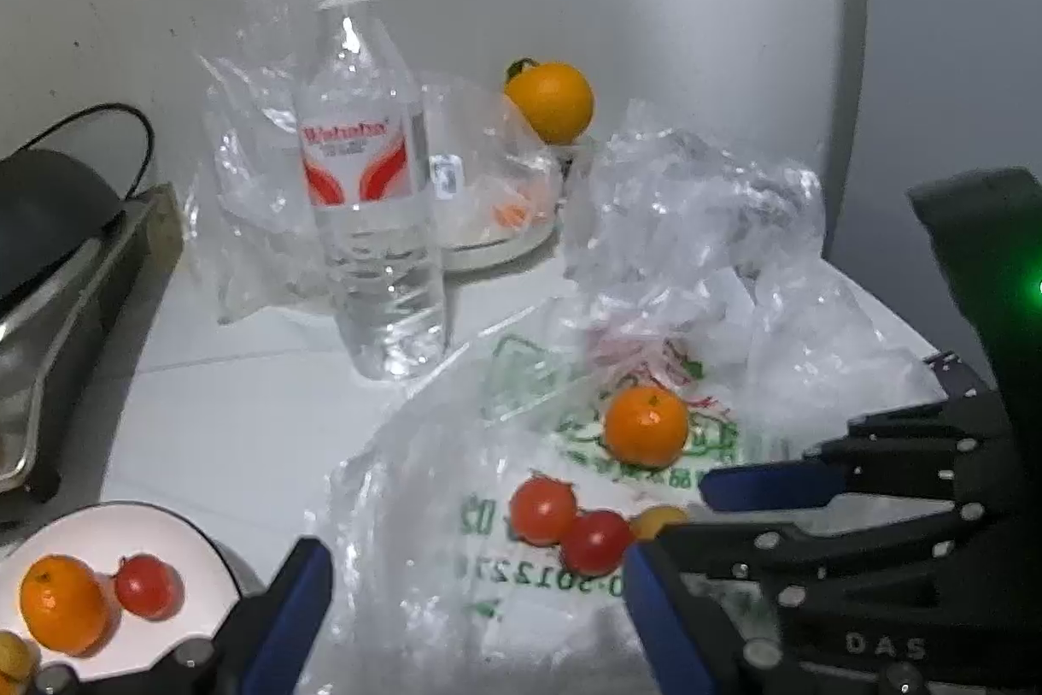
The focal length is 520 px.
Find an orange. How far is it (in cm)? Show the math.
Pixel: (645, 421)
Edge pixels: (639, 465), (653, 384)
Size in pixels = √((653 - 639)² + (465 - 384)²) = 82 px
Real size ≈ 3.8 cm
Depth = focal length · real size / size in pixels = 520 · 3.8 / 82 = 24.1 cm
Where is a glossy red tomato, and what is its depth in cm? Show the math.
Pixel: (545, 503)
Edge pixels: (526, 541), (557, 480)
Size in pixels = √((557 - 526)² + (541 - 480)²) = 68 px
Real size ≈ 2.8 cm
Depth = focal length · real size / size in pixels = 520 · 2.8 / 68 = 21.4 cm
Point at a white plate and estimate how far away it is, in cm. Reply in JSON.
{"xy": [103, 533], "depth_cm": 19.7}
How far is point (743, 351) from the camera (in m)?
0.250
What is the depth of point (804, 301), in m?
0.255
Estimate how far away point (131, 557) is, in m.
0.183
